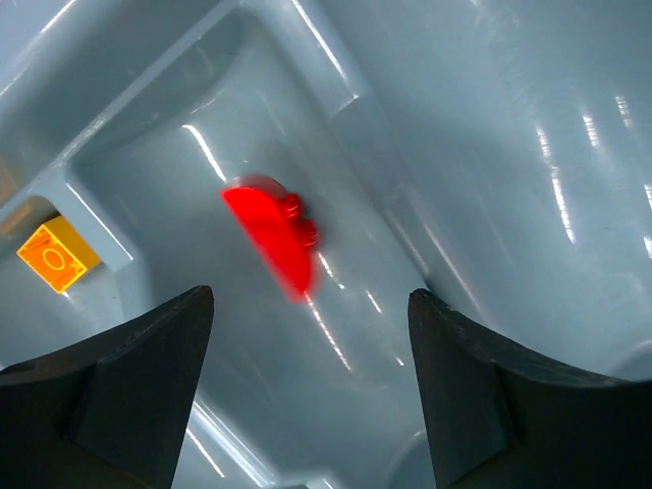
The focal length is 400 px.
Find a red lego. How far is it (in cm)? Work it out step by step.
Location: (273, 232)
Edges: (246, 176), (313, 276)
Span in the image = √((313 - 246)² + (276 - 176)²) = 120 px
True span ≈ 5.8 cm
Distance = focal length × true span / span in the image = 400 × 5.8 / 120 = 19.3 cm
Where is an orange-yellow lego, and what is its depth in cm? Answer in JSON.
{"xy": [56, 255], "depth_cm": 21.1}
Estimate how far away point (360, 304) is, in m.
0.216
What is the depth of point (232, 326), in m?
0.199
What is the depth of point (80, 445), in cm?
7.0
